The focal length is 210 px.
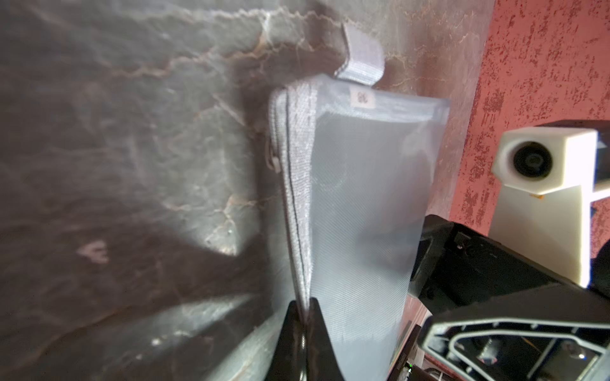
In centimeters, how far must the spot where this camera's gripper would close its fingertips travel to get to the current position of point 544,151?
15.0

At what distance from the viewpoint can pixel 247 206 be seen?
3.04 inches

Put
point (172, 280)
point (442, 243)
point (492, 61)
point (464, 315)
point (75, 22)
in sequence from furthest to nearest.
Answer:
point (492, 61), point (442, 243), point (464, 315), point (172, 280), point (75, 22)

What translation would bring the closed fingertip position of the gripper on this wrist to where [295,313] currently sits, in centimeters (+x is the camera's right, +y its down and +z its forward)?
(-0.3, -0.5, -1.2)

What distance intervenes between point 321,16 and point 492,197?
58.4 centimetres

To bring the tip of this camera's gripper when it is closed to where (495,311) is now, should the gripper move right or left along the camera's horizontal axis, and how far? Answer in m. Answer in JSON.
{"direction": "right", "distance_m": 0.085}

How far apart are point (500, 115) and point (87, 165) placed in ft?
2.08

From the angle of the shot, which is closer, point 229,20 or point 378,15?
point 229,20

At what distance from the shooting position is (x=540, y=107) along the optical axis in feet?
1.36

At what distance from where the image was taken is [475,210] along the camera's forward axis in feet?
1.66

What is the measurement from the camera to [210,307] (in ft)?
0.24

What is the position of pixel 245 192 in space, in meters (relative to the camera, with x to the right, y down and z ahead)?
(-0.020, 0.001, 0.075)

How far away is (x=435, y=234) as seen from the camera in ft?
0.55

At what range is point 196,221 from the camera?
0.07m

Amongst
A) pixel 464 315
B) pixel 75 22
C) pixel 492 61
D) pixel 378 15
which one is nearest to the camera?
pixel 75 22

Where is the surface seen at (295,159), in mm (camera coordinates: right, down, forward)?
(-2, -9, 71)

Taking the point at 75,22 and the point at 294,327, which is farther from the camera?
the point at 294,327

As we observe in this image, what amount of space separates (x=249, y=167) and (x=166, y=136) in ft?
0.09

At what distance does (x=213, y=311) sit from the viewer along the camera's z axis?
0.246 ft

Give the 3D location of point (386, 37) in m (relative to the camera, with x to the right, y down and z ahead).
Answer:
(0.049, -0.083, 0.125)

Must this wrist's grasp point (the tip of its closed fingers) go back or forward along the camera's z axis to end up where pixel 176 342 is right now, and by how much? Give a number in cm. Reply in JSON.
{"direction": "back", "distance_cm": 2.8}

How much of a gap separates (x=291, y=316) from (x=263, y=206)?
41mm

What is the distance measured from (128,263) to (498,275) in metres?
0.19

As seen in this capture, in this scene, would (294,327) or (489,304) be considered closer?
(294,327)

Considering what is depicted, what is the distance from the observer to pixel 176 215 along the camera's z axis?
6.0 centimetres

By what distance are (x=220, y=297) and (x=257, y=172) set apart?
0.04 meters

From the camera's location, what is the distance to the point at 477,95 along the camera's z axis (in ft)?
1.55
